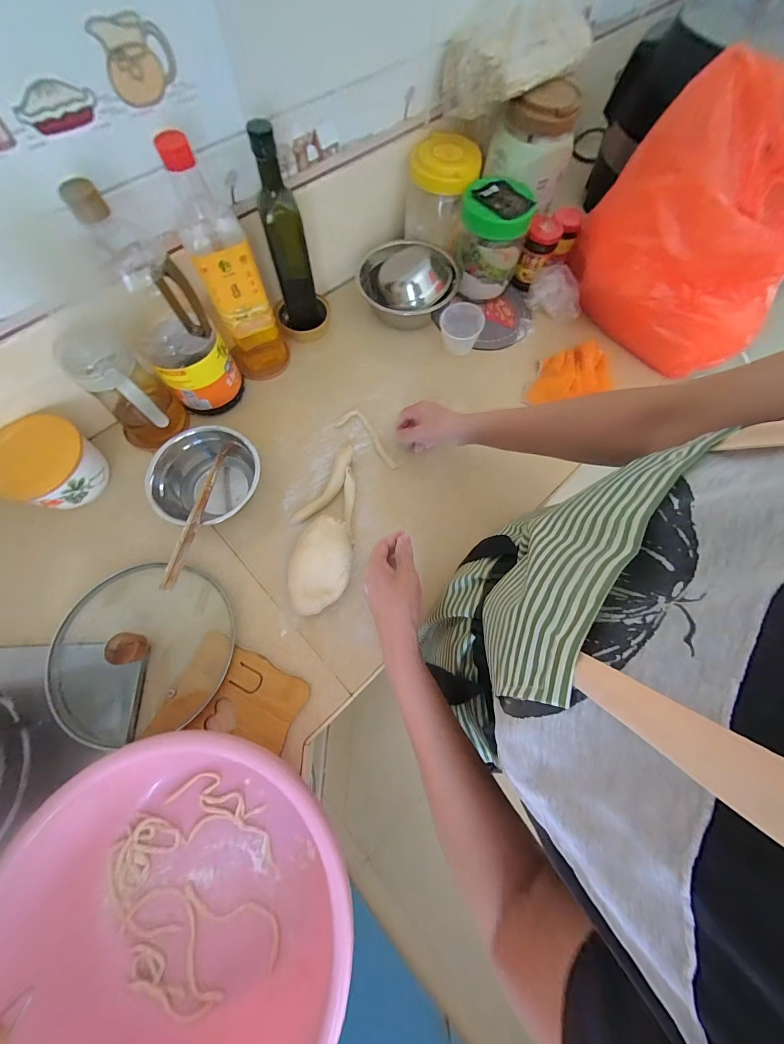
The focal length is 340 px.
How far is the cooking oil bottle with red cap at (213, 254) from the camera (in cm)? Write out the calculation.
Opposite edges: (164, 131), (276, 375)
Real size ≈ 39.3 cm
Size in the image = √((276 - 164)² + (375 - 131)²) = 268 px
Distance = focal length · real size / size in the image = 340 · 39.3 / 268 = 49.9 cm
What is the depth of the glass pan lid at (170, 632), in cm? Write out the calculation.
Opposite edges: (48, 657), (232, 657)
Real size ≈ 22.8 cm
Size in the image = 232 - 48 = 184 px
Distance = focal length · real size / size in the image = 340 · 22.8 / 184 = 42.1 cm
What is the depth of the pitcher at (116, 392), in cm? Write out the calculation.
Opposite edges: (67, 327), (170, 438)
Real size ≈ 22.2 cm
Size in the image = √((170 - 67)² + (438 - 327)²) = 151 px
Distance = focal length · real size / size in the image = 340 · 22.2 / 151 = 50.0 cm
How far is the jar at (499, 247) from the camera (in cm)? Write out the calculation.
Opposite edges: (502, 177), (482, 303)
Real size ≈ 23.3 cm
Size in the image = √((502 - 482)² + (303 - 177)²) = 128 px
Distance = focal length · real size / size in the image = 340 · 23.3 / 128 = 61.9 cm
